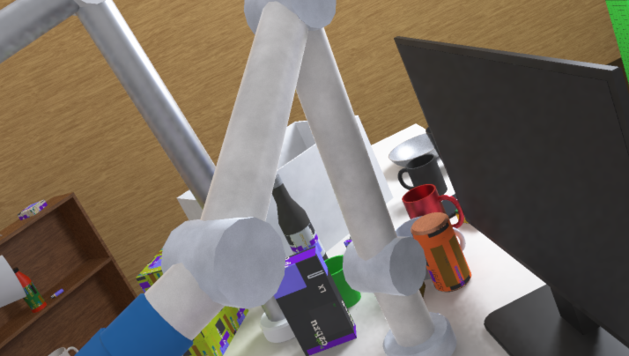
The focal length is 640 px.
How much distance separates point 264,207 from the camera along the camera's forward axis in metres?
0.626

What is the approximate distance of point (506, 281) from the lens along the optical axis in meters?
1.032

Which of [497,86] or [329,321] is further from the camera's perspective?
[329,321]

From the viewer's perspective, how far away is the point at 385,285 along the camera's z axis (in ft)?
2.856

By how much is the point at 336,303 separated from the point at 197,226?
497mm

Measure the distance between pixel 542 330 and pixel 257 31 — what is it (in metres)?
0.551

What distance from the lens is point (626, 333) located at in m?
0.673

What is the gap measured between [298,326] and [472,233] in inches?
15.26

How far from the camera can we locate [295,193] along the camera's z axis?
136.7 cm

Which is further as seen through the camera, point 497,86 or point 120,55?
point 120,55

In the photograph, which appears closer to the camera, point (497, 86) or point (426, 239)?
point (497, 86)

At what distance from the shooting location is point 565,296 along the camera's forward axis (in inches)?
31.58

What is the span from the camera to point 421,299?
923 millimetres

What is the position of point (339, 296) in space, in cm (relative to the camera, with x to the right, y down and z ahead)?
(4.2, 19.7, 106.6)

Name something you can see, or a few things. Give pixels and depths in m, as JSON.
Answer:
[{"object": "box", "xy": [314, 303], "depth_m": 1.044}, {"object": "bottle", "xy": [294, 221], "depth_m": 1.268}, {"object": "monitor", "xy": [558, 209], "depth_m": 0.690}, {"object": "mug", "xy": [424, 174], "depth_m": 1.404}]

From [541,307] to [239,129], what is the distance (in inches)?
21.05

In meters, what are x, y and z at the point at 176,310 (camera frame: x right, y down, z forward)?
(-0.121, 0.116, 0.562)

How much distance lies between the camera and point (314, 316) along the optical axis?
1.053 meters
